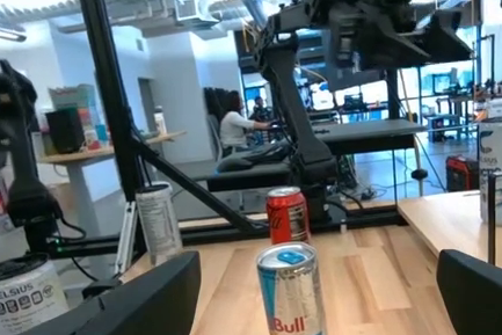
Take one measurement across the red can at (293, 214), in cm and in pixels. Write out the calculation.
Actual span: about 6.4 cm
Edges: (268, 216), (307, 214)
Span in the image = sqrt((307 - 268)^2 + (216 - 214)^2) = 39 px
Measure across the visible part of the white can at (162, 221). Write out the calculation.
Actual span: about 5.5 cm
Edges: (142, 226), (176, 219)
Span in the image = sqrt((176 - 142)^2 + (226 - 219)^2) = 35 px
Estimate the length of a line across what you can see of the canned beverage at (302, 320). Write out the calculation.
Actual span: about 5.0 cm
Edges: (268, 325), (324, 317)
Span in the image = sqrt((324 - 268)^2 + (325 - 317)^2) = 57 px
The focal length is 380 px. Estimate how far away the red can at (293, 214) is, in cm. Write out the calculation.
Distance from the camera = focal length * actual span / span in the image = 380 * 6.4 / 39 = 62.4 cm
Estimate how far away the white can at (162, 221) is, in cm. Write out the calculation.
Distance from the camera = focal length * actual span / span in the image = 380 * 5.5 / 35 = 59.7 cm
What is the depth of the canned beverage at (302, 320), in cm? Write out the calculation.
Distance from the camera = focal length * actual span / span in the image = 380 * 5.0 / 57 = 33.3 cm
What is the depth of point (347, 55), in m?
0.43
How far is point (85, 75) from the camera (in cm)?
415.4
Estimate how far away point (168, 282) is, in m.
0.08
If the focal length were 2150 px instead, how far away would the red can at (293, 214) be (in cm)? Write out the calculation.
Distance from the camera = focal length * actual span / span in the image = 2150 * 6.4 / 39 = 352.8 cm
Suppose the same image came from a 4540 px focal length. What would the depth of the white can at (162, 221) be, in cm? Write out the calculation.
Distance from the camera = focal length * actual span / span in the image = 4540 * 5.5 / 35 = 713.4 cm
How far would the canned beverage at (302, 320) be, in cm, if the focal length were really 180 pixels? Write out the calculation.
Distance from the camera = focal length * actual span / span in the image = 180 * 5.0 / 57 = 15.8 cm
